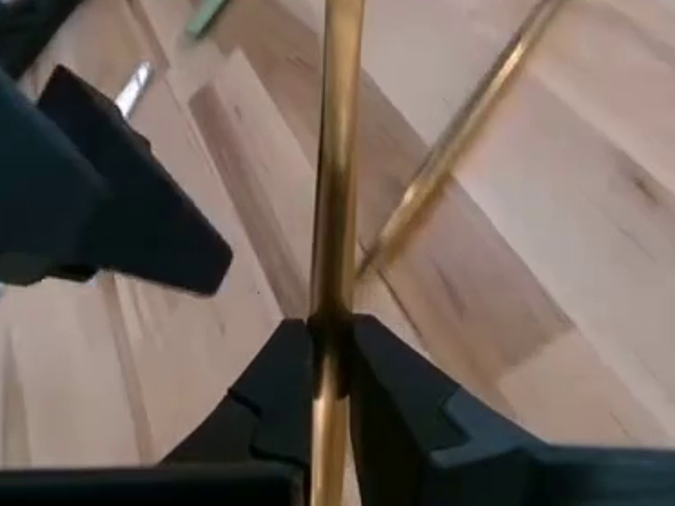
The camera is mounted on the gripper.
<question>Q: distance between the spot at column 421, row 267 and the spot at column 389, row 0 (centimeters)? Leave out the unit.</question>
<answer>13.0</answer>
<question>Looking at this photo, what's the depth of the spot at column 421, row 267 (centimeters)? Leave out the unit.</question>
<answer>21.6</answer>
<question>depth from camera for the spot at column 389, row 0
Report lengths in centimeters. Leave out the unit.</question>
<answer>26.7</answer>
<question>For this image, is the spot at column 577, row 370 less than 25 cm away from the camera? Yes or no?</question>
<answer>yes</answer>
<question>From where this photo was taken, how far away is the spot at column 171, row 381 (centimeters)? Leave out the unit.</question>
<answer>26.9</answer>
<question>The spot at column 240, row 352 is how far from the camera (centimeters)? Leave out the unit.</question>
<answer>25.1</answer>
